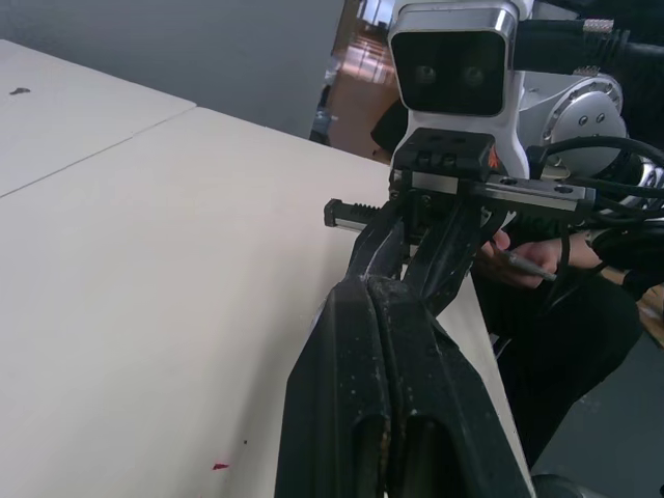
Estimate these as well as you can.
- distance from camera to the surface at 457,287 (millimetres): 136
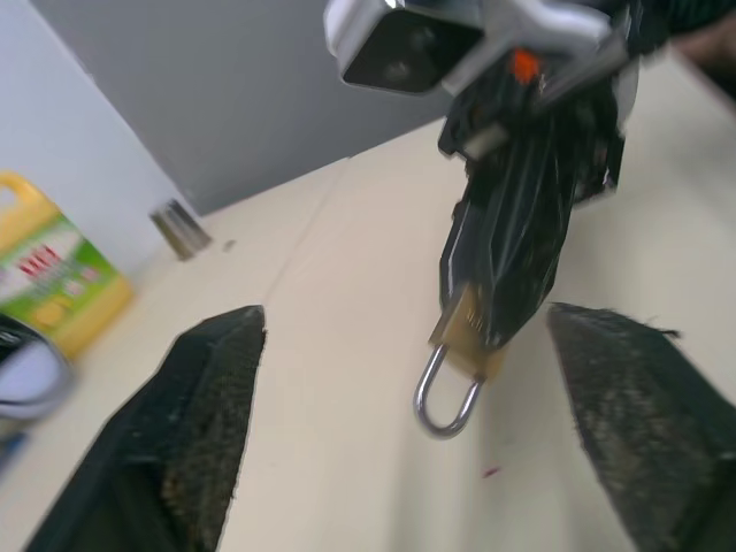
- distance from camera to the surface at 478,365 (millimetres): 124
